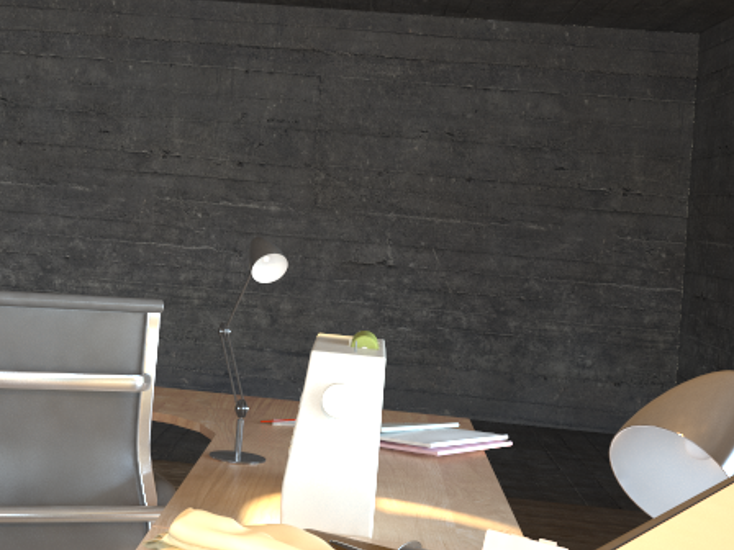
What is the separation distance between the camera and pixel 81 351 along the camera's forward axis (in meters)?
2.63

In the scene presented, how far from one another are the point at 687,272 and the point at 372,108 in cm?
223

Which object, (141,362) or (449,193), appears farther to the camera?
(449,193)

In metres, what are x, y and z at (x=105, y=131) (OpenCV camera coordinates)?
(-1.74, -0.95, 9.53)

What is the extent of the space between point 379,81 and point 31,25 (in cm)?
237

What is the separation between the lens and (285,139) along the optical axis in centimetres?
953

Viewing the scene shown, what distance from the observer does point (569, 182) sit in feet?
31.3

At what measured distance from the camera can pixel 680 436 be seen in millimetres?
800

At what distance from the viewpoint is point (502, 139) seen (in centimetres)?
952

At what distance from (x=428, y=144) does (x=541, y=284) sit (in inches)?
45.3

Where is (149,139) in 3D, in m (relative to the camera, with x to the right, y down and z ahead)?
(-1.44, -0.90, 9.53)

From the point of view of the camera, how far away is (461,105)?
9.52m

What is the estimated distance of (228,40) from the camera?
9.50 m

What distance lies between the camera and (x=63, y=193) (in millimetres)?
9553

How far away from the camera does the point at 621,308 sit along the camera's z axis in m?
9.57

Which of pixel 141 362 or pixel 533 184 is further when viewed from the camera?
pixel 533 184

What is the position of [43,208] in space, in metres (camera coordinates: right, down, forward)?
(-2.16, -0.44, 9.55)

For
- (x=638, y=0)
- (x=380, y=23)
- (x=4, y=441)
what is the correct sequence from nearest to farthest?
1. (x=4, y=441)
2. (x=638, y=0)
3. (x=380, y=23)

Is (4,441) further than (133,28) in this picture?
No

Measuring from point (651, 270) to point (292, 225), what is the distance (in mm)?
2312

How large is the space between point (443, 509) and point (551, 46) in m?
7.38

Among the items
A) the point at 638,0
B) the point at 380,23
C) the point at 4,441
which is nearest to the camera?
the point at 4,441

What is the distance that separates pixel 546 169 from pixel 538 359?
48.2 inches
